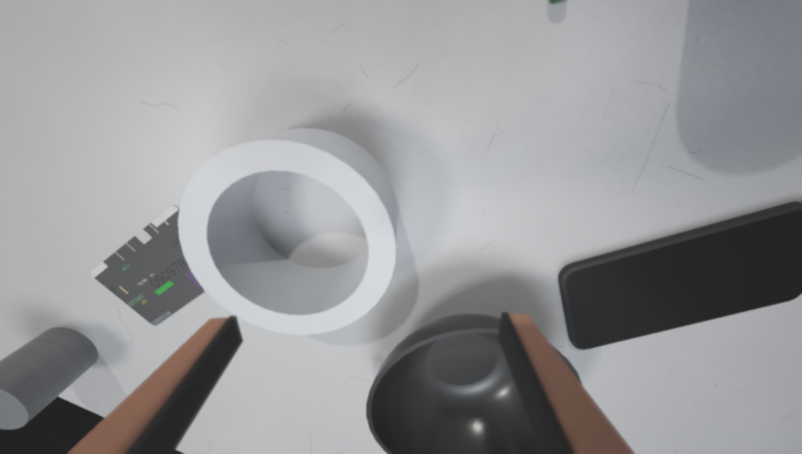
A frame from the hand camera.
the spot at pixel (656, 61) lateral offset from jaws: right: 13.8 cm
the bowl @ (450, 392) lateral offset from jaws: right: 4.7 cm
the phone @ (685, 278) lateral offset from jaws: right: 18.8 cm
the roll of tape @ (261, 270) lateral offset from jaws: left: 7.2 cm
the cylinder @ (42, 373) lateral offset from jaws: left: 22.2 cm
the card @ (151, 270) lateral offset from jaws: left: 15.6 cm
